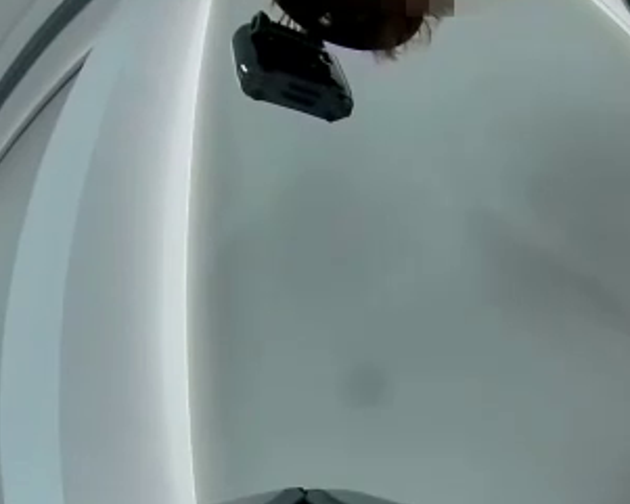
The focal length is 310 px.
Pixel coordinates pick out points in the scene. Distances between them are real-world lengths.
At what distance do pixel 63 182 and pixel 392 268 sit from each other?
0.447 metres

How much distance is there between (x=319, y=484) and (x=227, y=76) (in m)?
0.706

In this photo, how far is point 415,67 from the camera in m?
0.431

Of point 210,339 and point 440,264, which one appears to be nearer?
point 440,264

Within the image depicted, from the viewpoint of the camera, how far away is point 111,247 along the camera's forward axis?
14.07 inches

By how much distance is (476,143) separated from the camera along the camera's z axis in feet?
1.146

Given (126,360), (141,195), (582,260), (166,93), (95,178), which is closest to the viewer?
(582,260)

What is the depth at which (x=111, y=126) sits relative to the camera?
0.428 meters

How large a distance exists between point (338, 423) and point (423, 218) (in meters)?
0.233

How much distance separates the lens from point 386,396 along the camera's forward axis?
27.7cm

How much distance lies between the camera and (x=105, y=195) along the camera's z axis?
0.377 metres

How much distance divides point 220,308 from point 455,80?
1.399 feet

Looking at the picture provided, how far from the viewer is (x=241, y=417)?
32.2 cm

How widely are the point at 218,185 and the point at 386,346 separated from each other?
0.348m

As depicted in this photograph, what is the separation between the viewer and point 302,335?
1.102 ft

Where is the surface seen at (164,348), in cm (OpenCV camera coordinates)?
(-19.5, 11.7, 36.6)

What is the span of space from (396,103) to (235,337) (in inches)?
14.40

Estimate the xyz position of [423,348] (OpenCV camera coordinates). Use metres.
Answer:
(0.105, 0.088, 0.283)

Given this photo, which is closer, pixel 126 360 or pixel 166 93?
pixel 126 360

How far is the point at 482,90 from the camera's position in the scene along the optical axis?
37.5 cm

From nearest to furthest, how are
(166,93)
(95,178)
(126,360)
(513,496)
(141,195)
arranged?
(513,496) → (126,360) → (95,178) → (141,195) → (166,93)

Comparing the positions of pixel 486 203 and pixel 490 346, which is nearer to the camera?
pixel 490 346

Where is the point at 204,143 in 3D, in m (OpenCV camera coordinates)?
(-0.190, -0.197, 0.548)
